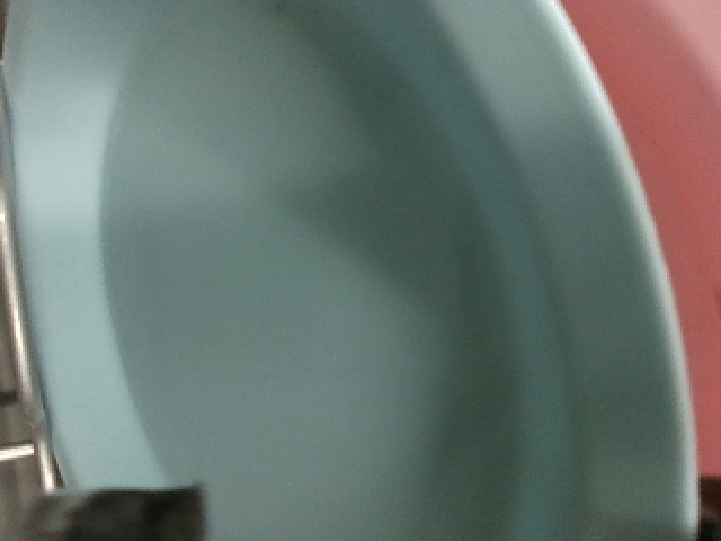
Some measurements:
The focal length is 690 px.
From the lens, the spot at pixel [14, 485] is about 19.5 centimetres away.
The depth of the spot at pixel [28, 463] is 19.5 centimetres.
The vector from the spot at pixel [14, 485] to the spot at pixel [12, 400] has a length of 2.8 centimetres.
The spot at pixel [25, 488] is at a depth of 19.8 centimetres.
Looking through the camera, the spot at pixel [10, 474] is about 19.3 centimetres away.
The scene depth at the spot at pixel [12, 424] is 18.6 centimetres.
The scene depth at the spot at pixel [12, 400] is 18.5 centimetres.
The distance separating the spot at pixel [10, 474] and the spot at pixel [25, 488] is roughly 0.7 centimetres.
